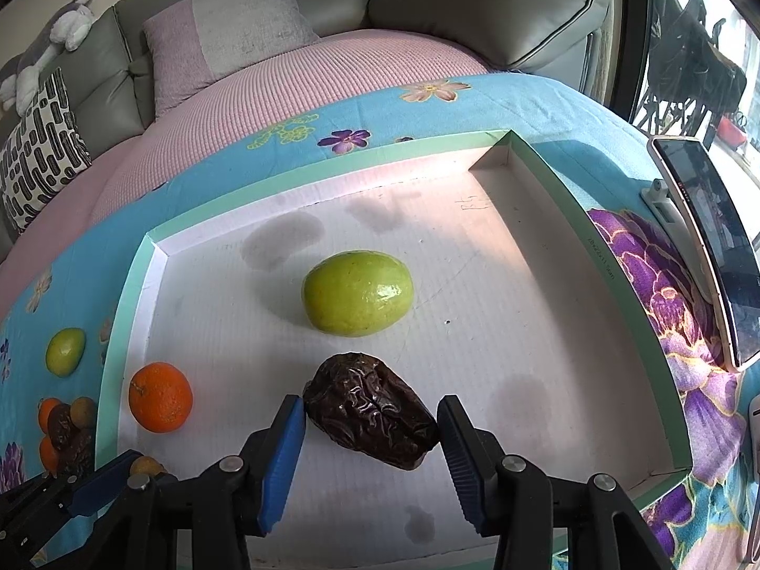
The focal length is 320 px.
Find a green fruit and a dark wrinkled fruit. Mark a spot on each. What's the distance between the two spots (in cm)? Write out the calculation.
Green fruit: pixel (356, 292), depth ~ 13.3 cm
Dark wrinkled fruit: pixel (356, 399), depth ~ 11.5 cm
Gap in the image plane ~ 4.0 cm
Depth gap = 13.3 - 11.5 = 1.8 cm
Distance = sqrt(gap in the image plane**2 + depth gap**2) = sqrt(4.0**2 + 1.8**2) = 4.4 cm
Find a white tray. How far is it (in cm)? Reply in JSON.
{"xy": [514, 325], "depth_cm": 14.7}
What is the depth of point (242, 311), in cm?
18.4
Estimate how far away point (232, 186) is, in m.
0.258
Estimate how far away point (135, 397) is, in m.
0.133
